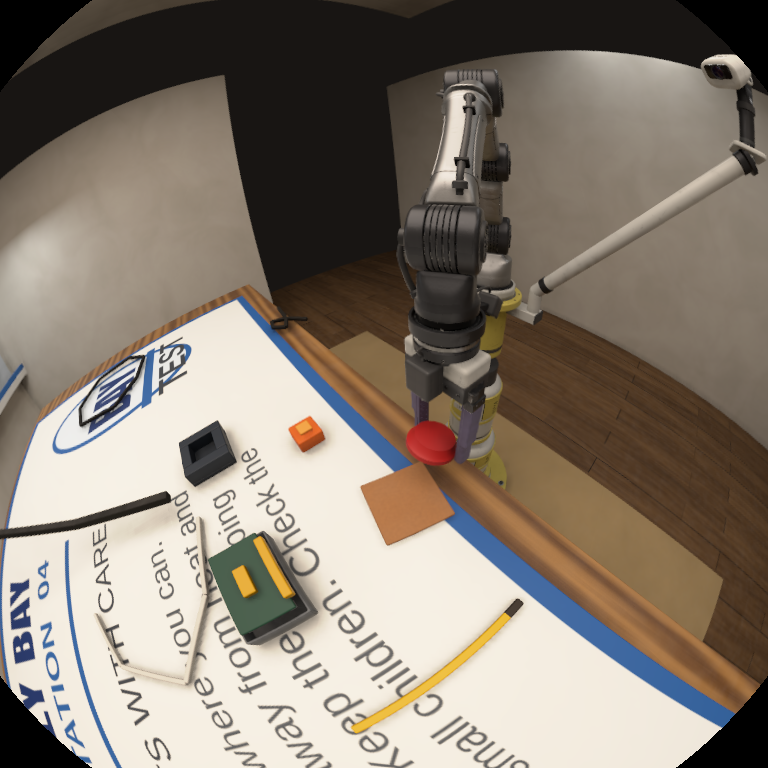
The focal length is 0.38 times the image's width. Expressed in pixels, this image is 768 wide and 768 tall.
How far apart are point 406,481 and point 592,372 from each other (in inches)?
75.50

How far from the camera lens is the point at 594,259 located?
1.350 feet

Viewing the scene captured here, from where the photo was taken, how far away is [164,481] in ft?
1.305

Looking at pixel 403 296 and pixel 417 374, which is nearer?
pixel 417 374

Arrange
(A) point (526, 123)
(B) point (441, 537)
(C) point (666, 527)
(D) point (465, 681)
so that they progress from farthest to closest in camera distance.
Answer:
(A) point (526, 123), (C) point (666, 527), (B) point (441, 537), (D) point (465, 681)

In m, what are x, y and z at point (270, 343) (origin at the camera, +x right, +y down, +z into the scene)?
(-0.292, -0.104, 0.705)

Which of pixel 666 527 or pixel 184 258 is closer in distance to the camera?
pixel 666 527

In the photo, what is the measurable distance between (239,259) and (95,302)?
3.964ft

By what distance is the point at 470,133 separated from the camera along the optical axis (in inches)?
7.03

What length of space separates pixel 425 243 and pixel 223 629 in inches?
18.06

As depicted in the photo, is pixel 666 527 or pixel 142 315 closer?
pixel 666 527

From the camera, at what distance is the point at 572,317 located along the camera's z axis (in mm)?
2119

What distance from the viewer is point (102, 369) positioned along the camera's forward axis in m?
0.789

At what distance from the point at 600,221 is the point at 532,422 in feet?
5.333

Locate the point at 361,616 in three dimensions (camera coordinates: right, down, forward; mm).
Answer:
(-25, 257, 249)

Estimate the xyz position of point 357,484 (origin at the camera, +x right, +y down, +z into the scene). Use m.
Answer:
(-0.037, 0.139, 0.386)

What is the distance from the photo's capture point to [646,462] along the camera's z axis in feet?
3.535

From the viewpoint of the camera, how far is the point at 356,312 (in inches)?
100.71

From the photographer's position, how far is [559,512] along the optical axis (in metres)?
1.015

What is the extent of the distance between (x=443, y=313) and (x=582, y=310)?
248.4 centimetres

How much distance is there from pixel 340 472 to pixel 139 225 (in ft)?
7.294

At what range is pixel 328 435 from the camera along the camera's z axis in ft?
1.505

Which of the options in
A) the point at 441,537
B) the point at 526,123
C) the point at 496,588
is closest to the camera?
the point at 496,588
